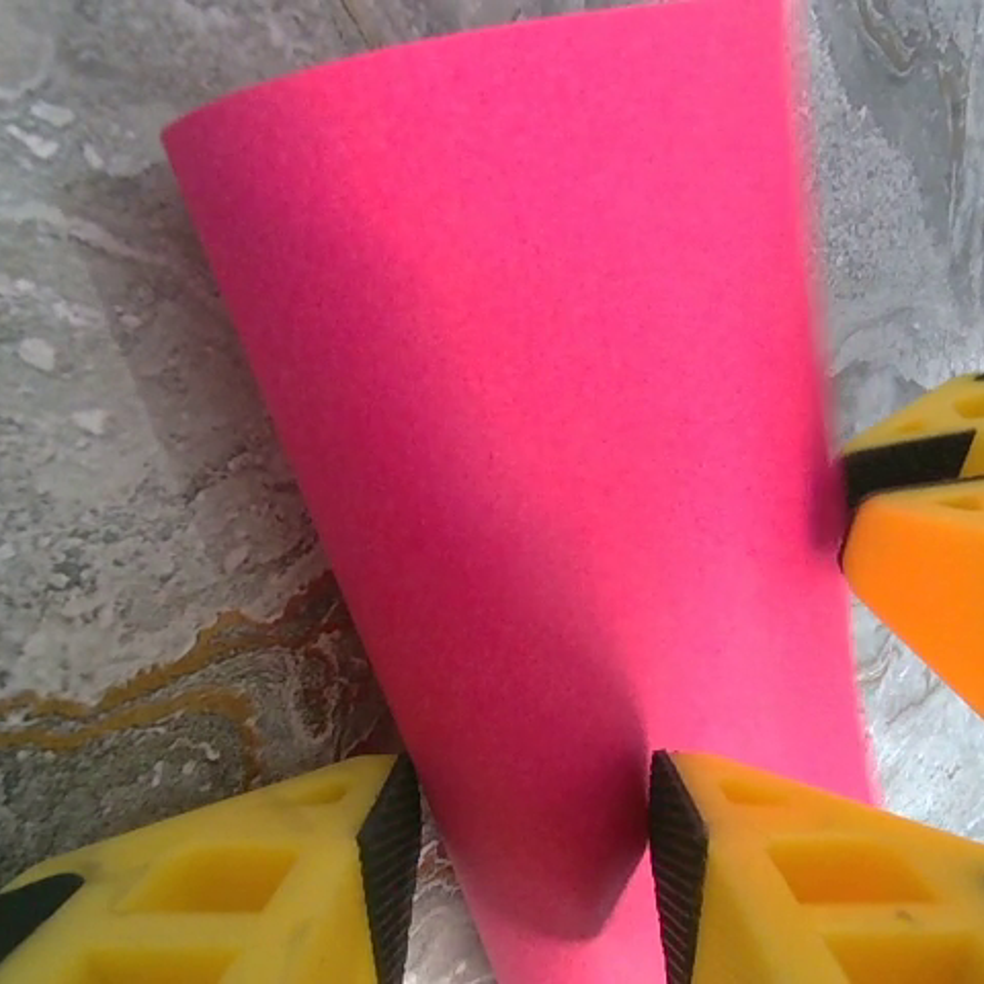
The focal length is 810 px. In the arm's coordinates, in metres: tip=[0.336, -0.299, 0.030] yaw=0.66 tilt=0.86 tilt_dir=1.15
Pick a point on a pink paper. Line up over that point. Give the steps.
Pink paper: at (505, 255)
Where the gripper would land: (533, 795)
Offset right in the image ≈ -0.016 m
Offset up in the image ≈ 0.057 m
Image right, in the arm's axes = (cos(yaw), sin(yaw)) = (cos(0.66), sin(0.66)) = (0.790, 0.613)
Image up, in the arm's axes = (-sin(yaw), cos(yaw)) = (-0.613, 0.790)
Move = offset right * image right + offset up * image up = -0.016 * (0.790, 0.613) + 0.057 * (-0.613, 0.790) = (-0.048, 0.035) m
Target = tip + move = (0.336, -0.299) + (-0.048, 0.035) = (0.288, -0.264) m
Length of the move = sqrt((-0.048)^2 + 0.035^2) = 0.059 m
Lined up to begin with (within 0.02 m)? 0.059 >= 0.02, so no
